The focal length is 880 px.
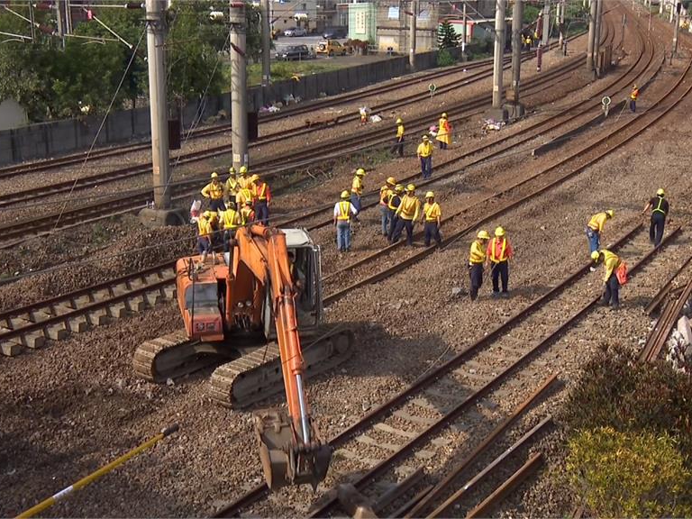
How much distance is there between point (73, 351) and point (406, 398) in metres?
6.19

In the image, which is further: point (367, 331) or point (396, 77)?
point (396, 77)

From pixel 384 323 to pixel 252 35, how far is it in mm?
36148

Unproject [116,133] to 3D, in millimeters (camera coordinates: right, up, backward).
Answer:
(-9549, 5234, -36510)

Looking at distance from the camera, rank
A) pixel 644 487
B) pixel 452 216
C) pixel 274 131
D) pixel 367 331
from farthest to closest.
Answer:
pixel 274 131 > pixel 452 216 > pixel 367 331 > pixel 644 487

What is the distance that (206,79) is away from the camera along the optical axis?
40.3 meters

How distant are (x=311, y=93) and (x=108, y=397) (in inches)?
1378

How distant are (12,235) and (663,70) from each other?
4323 cm

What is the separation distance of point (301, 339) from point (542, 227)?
11.3 meters

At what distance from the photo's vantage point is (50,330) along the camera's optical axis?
16.8 m

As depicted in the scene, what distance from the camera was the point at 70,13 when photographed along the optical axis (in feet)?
179

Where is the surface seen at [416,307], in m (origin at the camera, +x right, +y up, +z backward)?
(1.47, -1.00, -18.26)

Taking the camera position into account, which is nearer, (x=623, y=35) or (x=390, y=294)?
(x=390, y=294)

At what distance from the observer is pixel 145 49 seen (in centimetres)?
4095

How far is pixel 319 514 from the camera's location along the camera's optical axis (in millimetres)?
11016

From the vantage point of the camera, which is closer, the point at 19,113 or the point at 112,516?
the point at 112,516

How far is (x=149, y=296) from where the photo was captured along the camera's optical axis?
18723 millimetres

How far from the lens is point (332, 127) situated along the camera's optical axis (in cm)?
3809

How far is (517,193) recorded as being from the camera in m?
27.3

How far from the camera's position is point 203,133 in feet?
120

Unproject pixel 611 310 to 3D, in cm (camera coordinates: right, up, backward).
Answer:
(547, -105, -1806)

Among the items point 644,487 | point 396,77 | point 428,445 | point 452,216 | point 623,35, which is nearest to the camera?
point 644,487

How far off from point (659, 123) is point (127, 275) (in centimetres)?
2586
